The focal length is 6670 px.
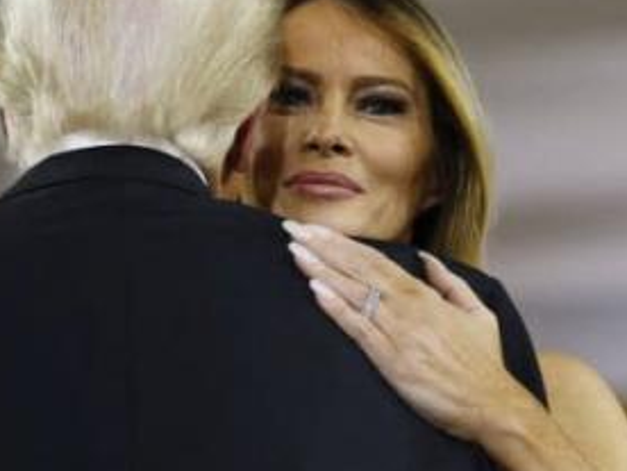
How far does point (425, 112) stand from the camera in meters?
5.63

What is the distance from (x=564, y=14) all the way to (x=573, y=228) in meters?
11.6

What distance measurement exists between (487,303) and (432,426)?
273 millimetres

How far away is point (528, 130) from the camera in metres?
25.3

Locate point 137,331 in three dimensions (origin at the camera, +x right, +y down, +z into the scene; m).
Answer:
(-0.11, 0.06, 4.27)

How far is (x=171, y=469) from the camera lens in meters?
4.20

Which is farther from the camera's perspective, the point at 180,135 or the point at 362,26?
the point at 362,26

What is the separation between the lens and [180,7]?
170 inches

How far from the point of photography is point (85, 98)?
4372mm

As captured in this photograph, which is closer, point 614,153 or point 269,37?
point 269,37

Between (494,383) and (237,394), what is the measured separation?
0.24m

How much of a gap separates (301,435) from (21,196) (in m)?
0.32

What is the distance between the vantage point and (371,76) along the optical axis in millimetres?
5552

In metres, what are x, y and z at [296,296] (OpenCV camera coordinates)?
(-0.01, 0.04, 4.33)

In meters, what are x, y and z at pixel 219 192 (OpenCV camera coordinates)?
(-0.07, -0.03, 4.80)

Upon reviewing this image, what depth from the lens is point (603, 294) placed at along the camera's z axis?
33.9 meters

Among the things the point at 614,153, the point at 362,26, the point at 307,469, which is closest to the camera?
the point at 307,469

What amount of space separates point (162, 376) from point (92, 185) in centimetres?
18

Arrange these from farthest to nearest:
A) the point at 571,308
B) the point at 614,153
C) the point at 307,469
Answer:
the point at 571,308, the point at 614,153, the point at 307,469

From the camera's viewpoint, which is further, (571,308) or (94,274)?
(571,308)

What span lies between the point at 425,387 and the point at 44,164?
0.32m

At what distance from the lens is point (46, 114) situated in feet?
14.4

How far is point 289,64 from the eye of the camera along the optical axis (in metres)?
5.58
